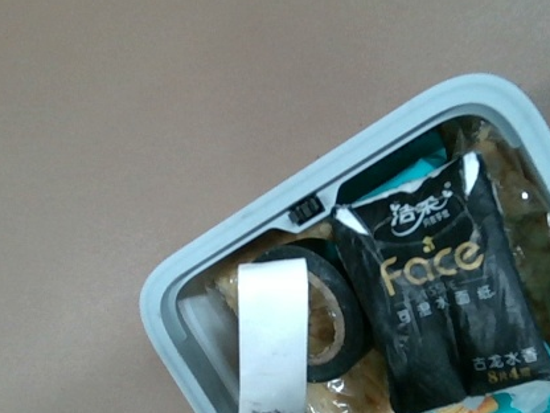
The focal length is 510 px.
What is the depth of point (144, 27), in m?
0.29
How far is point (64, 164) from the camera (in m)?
0.32
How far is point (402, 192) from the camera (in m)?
0.17
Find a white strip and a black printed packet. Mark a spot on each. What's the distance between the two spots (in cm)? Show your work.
White strip: at (273, 287), depth: about 14.7 cm
Black printed packet: at (426, 254), depth: about 15.7 cm
Offset across the image: about 4.7 cm
Depth offset = 15.7 - 14.7 = 1.0 cm
Distance = sqrt(offset across the image^2 + depth offset^2) = sqrt(4.7^2 + 1.0^2) = 4.8 cm
